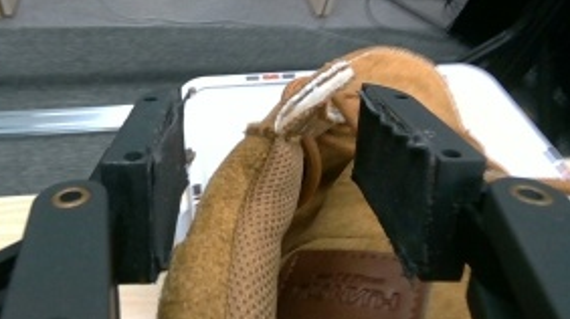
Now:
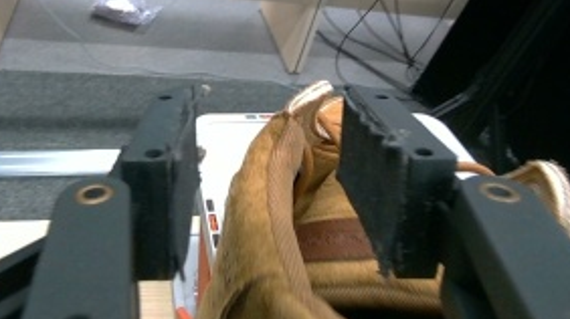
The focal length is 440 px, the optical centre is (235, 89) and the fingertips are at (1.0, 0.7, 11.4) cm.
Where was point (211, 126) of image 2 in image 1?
[204, 91]
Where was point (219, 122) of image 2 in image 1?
[216, 86]
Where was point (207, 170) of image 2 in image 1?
[202, 163]
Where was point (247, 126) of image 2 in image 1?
[246, 89]
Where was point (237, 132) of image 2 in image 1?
[238, 96]
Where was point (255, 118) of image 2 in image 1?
[258, 79]
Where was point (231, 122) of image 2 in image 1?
[229, 85]
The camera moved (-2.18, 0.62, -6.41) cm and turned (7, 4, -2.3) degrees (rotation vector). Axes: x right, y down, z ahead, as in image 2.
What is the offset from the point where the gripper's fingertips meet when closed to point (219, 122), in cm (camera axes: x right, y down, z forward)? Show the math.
In image 1: (216, 86)
Lens distortion: small
Without the rotation = (216, 86) rotated by (-7, -4, 2.3) degrees = (184, 139)
Parallax in x = 184 - 219 = -35 px
Pixels from centre = 184 - 235 = -51 px
Depth = (focal length · move right - pixels from centre · move ahead) / parallax = (440 · (-2.18) - (-51) · (-6.41)) / (-35) = (-959.2 - 326.91) / (-35) = -1286.11 / (-35) = 36.7 cm
Right of the camera = (x - centre x) · depth / focal length = (219 - 235) · 36.7 / 440 = -1.3 cm
Down from the camera = (y - centre y) · depth / focal length = (122 - 89) · 36.7 / 440 = 2.8 cm
From the fingertips = (right, down, depth) - fingertips = (-1.3, 2.8, 36.7) - (1.0, 0.7, 11.4) = (-2.3, 2.1, 25.3) cm
Between the fingers? no
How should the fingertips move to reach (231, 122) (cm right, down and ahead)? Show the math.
In image 1: (229, 85)
Lens distortion: small
Without the rotation = (229, 85) rotated by (-7, -4, 2.3) degrees = (197, 138)
Parallax in x = 197 - 231 = -34 px
Pixels from centre = 197 - 235 = -38 px
Depth = (focal length · move right - pixels from centre · move ahead) / parallax = (440 · (-2.18) - (-38) · (-6.41)) / (-34) = (-959.2 - 243.58) / (-34) = -1202.78 / (-34) = 35.4 cm
Right of the camera = (x - centre x) · depth / focal length = (231 - 235) · 35.4 / 440 = -0.3 cm
Down from the camera = (y - centre y) · depth / focal length = (122 - 89) · 35.4 / 440 = 2.7 cm
From the fingertips = (right, down, depth) - fingertips = (-0.3, 2.7, 35.4) - (1.0, 0.7, 11.4) = (-1.3, 2.0, 24.0) cm
Between the fingers? no
